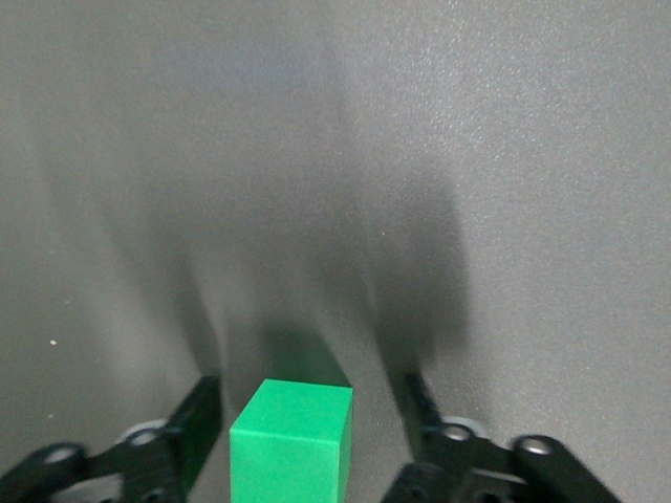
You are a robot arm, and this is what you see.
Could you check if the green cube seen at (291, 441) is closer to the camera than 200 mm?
yep
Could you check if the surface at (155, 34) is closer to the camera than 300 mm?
yep
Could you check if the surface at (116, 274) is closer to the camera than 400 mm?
yep
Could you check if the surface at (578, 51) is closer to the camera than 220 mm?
yep
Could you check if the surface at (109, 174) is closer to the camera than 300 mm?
yep
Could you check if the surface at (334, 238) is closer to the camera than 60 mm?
nope
